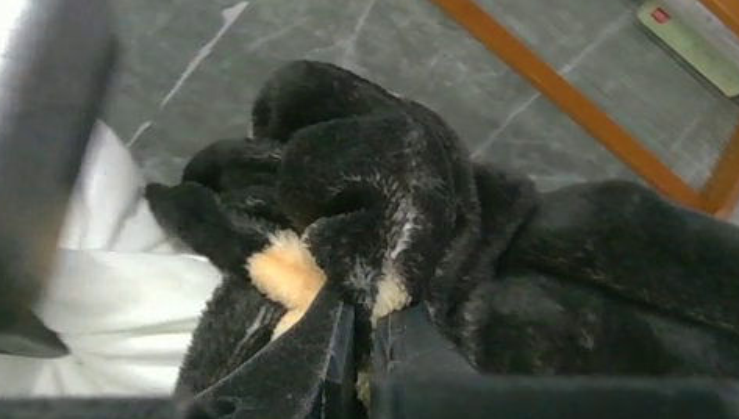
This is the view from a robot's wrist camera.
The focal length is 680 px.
Q: Judge whether point 286,341 lies more than 50 mm away from the camera.
A: Yes.
Q: Please compute the straight-line distance between point 239,349 and point 499,274. Use mm. Leave out the unit.
A: 64
Q: Please estimate how far point 517,25 lies from point 286,341. Use mm. Leave out the unit.
A: 503
